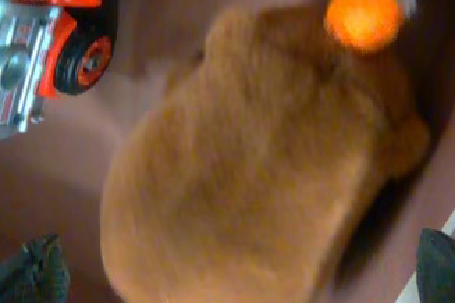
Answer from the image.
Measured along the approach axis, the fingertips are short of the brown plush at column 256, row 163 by 0.030 m.
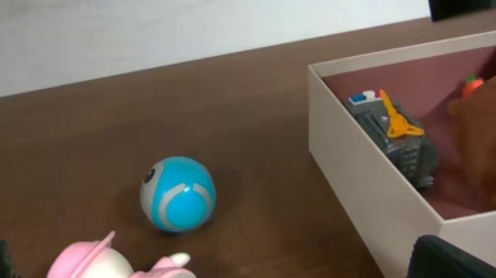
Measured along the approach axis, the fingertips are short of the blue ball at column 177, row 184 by 0.178 m.
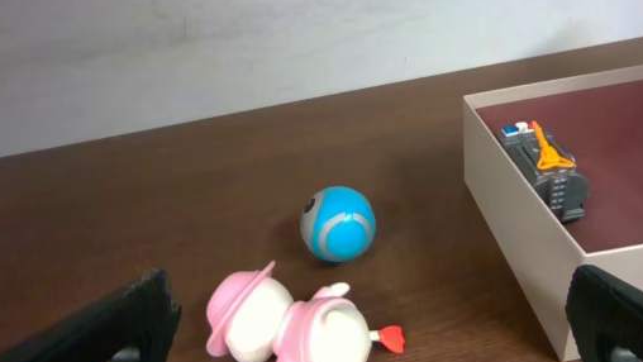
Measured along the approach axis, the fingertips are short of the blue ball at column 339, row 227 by 0.174 m.
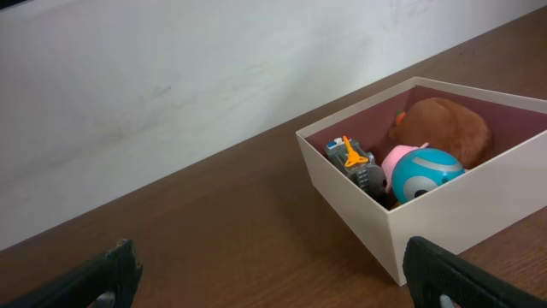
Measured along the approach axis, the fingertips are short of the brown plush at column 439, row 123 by 0.217 m.
